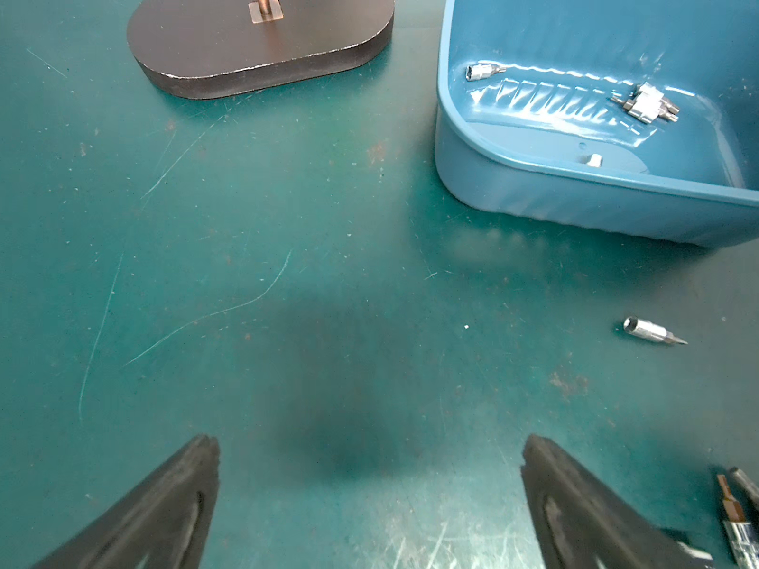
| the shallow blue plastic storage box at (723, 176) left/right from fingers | right 251mm |
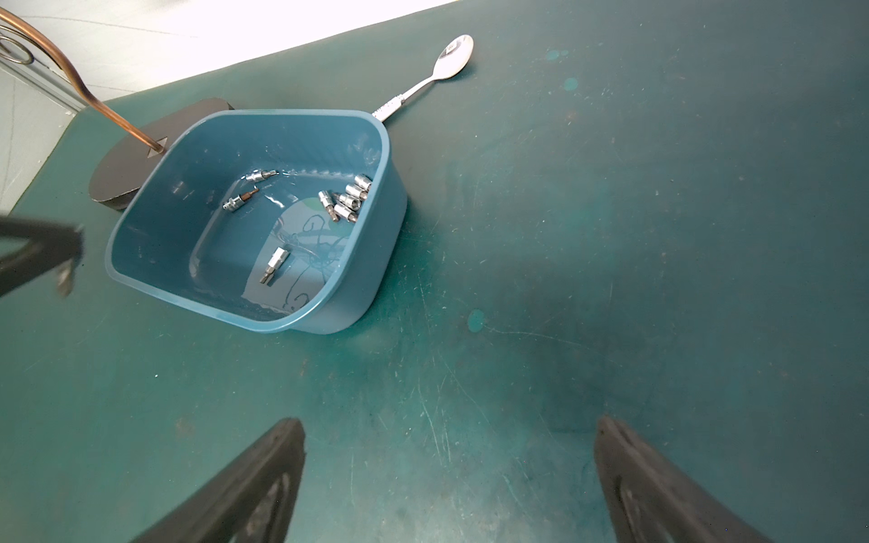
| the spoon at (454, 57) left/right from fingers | right 13mm |
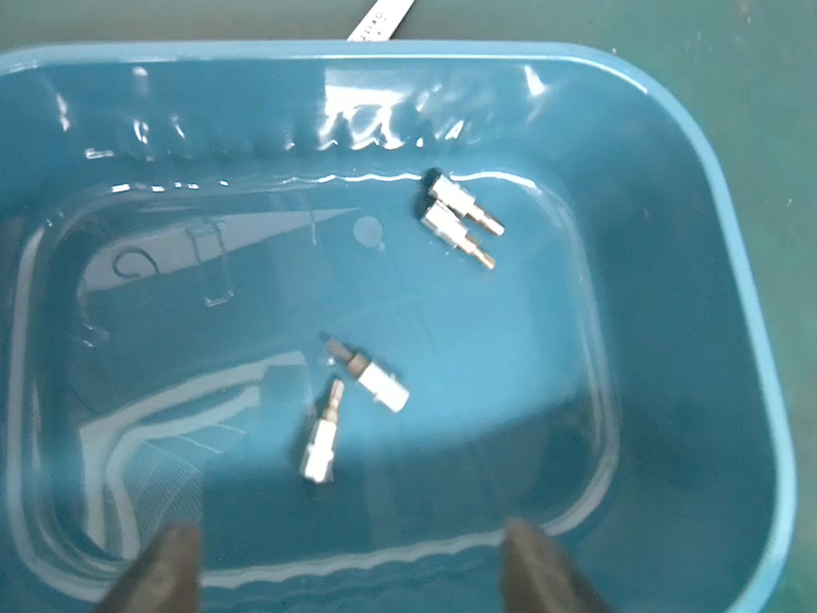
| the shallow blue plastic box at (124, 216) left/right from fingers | left 83mm |
